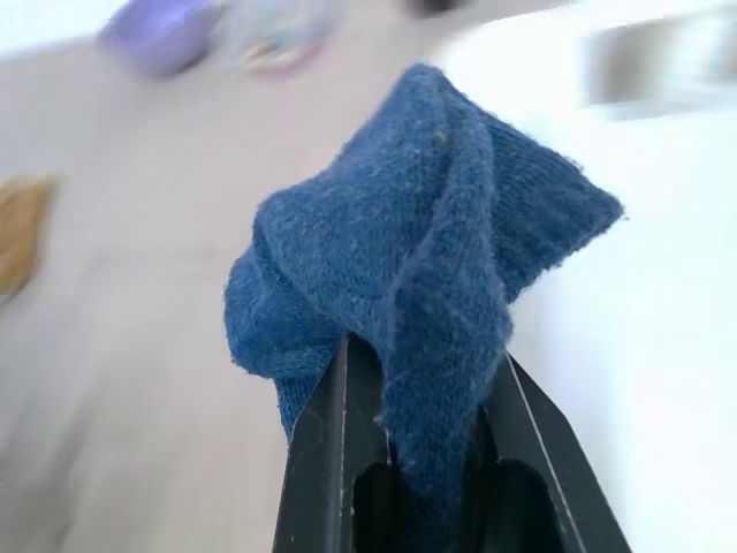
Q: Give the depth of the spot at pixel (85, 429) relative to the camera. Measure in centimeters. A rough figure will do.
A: roughly 31cm
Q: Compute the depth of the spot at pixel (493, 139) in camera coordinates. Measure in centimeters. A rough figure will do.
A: roughly 8cm
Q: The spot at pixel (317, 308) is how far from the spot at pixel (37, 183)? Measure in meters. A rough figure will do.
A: roughly 0.55m
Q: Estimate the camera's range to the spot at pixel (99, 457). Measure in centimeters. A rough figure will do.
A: roughly 30cm
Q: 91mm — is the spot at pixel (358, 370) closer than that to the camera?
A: yes
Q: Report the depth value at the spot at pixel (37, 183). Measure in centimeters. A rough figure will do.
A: roughly 49cm
